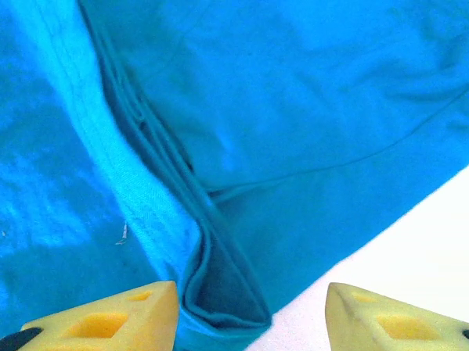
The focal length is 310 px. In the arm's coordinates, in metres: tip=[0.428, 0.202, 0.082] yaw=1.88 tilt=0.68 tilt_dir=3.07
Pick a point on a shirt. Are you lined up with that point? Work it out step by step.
Shirt: at (227, 305)
Spot straight below the gripper: (221, 277)
Offset right in the image ≈ 0.003 m
Offset up in the image ≈ -0.013 m
Image right, in the arm's axes = (cos(yaw), sin(yaw)) = (cos(1.88), sin(1.88)) = (-0.304, 0.953)
Image up, in the arm's axes = (-sin(yaw), cos(yaw)) = (-0.953, -0.304)
Move = offset right · image right + offset up · image up = 0.003 · (-0.304, 0.953) + (-0.013) · (-0.953, -0.304) = (0.011, 0.007) m
Goal = tip + move = (0.428, 0.202) + (0.011, 0.007) = (0.439, 0.209) m
Distance to move = √(0.011² + 0.007²) = 0.013 m
Lined up (within 0.02 m)? 0.013 < 0.02, so yes
